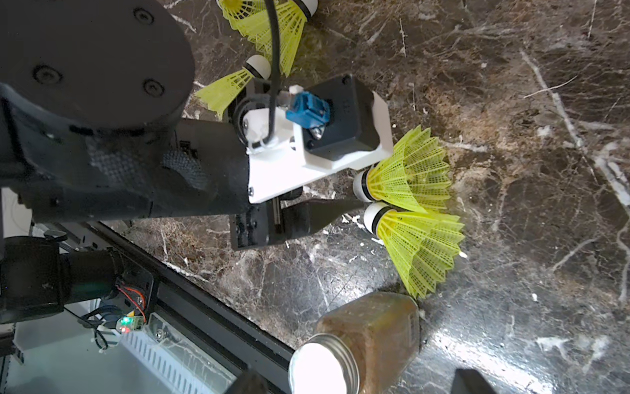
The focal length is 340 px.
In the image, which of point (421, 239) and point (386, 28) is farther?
point (386, 28)

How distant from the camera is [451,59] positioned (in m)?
0.270

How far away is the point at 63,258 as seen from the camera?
0.482 meters

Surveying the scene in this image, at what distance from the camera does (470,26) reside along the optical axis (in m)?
0.262

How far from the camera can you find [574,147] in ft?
0.710

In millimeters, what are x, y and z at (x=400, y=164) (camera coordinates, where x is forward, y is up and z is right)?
(233, 22, 62)

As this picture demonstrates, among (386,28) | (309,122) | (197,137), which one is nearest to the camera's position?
(309,122)

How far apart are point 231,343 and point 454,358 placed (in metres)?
0.252

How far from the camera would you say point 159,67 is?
0.129m

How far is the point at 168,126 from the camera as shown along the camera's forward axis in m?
0.131

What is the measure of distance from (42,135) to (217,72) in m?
0.345

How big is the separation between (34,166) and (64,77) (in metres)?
0.051

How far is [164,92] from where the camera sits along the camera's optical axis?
5.01 inches

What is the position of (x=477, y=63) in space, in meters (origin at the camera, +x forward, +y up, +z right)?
(0.257, 0.101, 0.133)

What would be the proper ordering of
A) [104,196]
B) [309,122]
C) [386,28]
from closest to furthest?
[309,122] < [104,196] < [386,28]

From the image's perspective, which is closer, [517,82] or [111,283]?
[517,82]

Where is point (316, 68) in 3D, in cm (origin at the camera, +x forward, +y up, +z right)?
(35.2, 12.4, 0.4)

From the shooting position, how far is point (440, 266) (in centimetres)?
25.9

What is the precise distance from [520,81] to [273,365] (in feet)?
1.119

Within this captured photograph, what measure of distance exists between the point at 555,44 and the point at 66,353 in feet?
2.549

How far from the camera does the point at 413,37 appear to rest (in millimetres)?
290

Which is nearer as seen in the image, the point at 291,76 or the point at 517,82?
the point at 517,82
